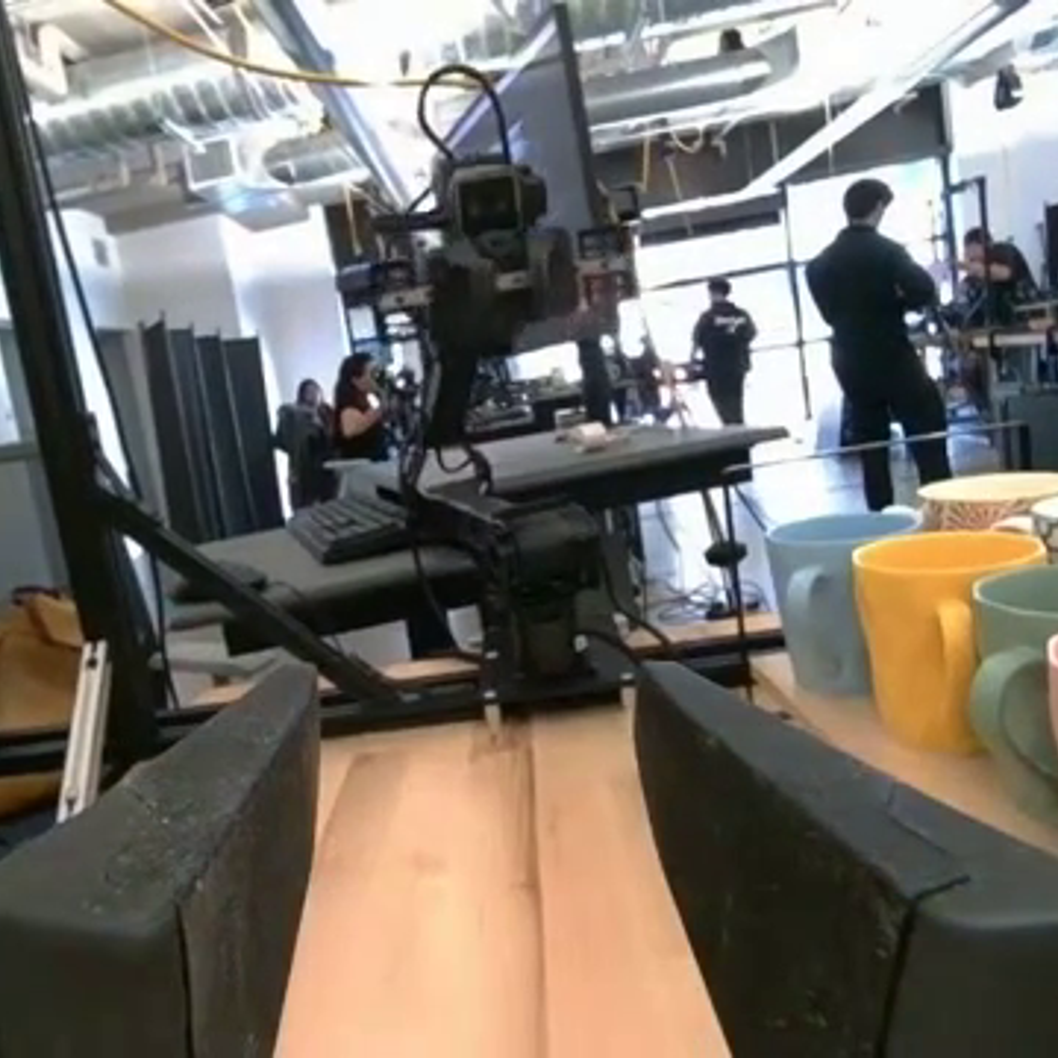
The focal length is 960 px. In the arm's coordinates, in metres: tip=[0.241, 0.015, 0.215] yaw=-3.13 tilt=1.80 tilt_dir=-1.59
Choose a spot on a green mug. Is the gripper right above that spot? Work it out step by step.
Green mug: pixel (1047, 586)
Going straight down, the gripper lands: below the image
Gap right in the image ≈ 0.276 m
Gap up in the image ≈ 0.323 m
Image right, in the arm's axes = (cos(yaw), sin(yaw)) = (cos(-3.13), sin(-3.13)) = (-1.000, -0.012)
Image up, in the arm's axes = (-sin(yaw), cos(yaw)) = (0.012, -1.000)
Move = gap right × image right + gap up × image up = 0.276 × (-1.000, -0.012) + 0.323 × (0.012, -1.000) = (-0.272, -0.326) m
New position = tip + move = (0.241, 0.015) + (-0.272, -0.326) = (-0.031, -0.311) m
Distance to move = √((-0.272)² + (-0.326)²) = 0.425 m
Lined up (within 0.02 m)? 0.425 ≥ 0.02, so no
